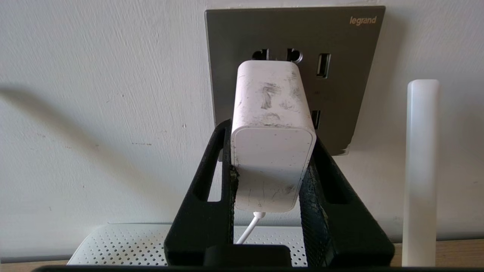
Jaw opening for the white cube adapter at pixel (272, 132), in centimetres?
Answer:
Probably around 3.0 centimetres.
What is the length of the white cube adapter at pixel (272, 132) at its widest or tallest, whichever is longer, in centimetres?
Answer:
My estimate is 7.0 centimetres.
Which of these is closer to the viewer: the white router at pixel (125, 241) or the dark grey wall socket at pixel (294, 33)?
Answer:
It looks like the dark grey wall socket is nearer.
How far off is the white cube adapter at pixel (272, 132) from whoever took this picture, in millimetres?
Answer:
I'd say 87 millimetres.
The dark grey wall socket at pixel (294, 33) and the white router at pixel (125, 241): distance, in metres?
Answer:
Looks like 0.186 metres.
